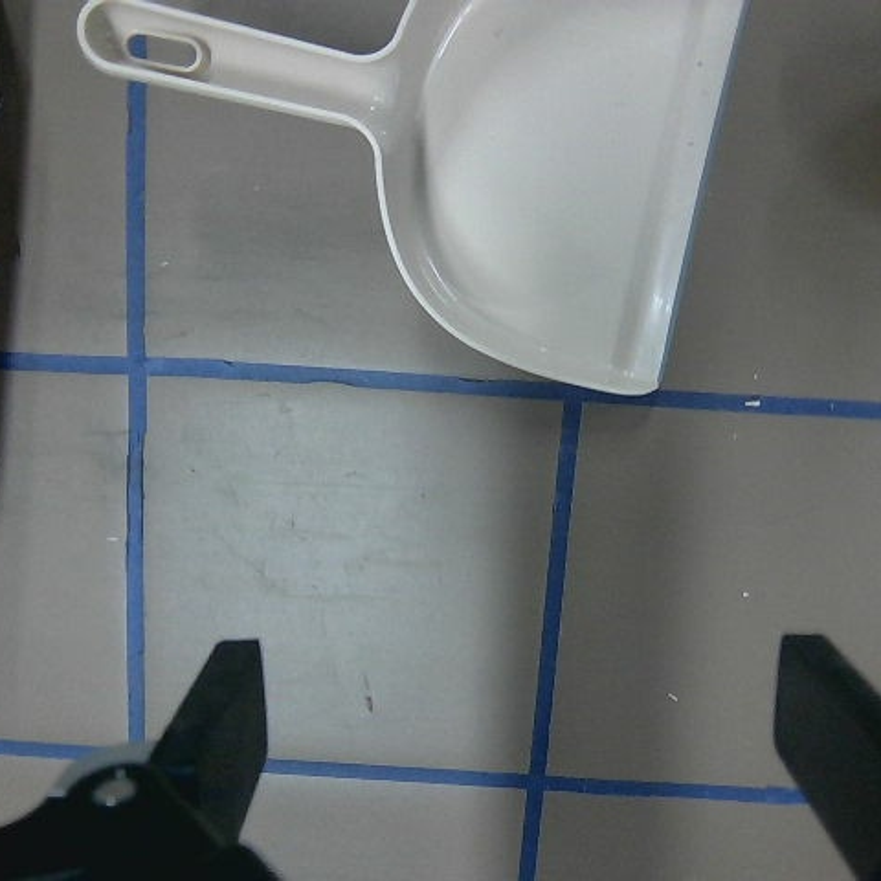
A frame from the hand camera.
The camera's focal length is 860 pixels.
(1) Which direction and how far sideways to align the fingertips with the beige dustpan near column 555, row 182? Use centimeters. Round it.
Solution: right by 3 centimeters
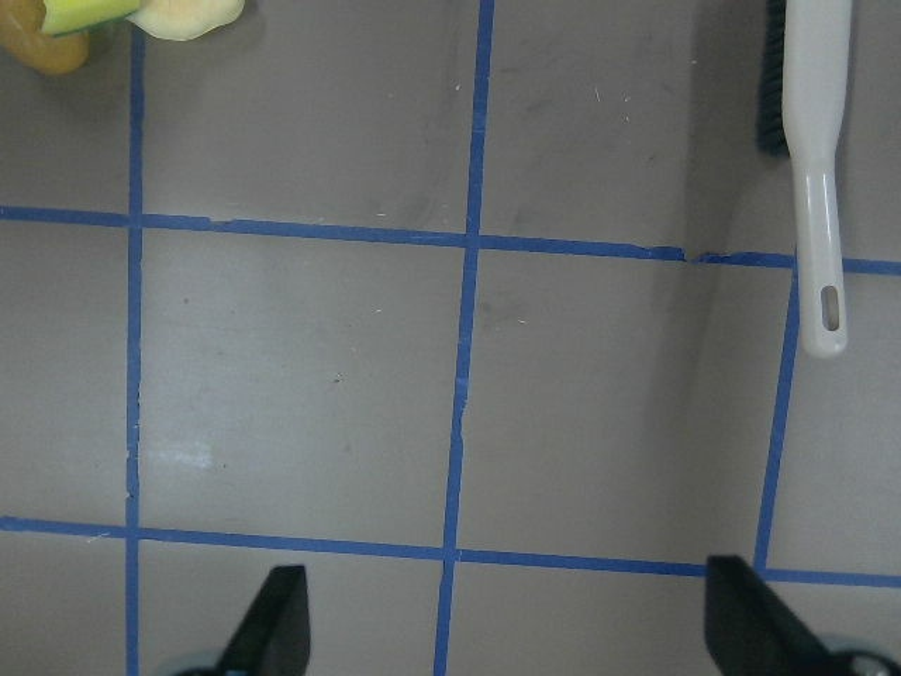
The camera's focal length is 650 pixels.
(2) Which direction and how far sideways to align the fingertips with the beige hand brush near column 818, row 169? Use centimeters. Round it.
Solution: right by 21 centimeters
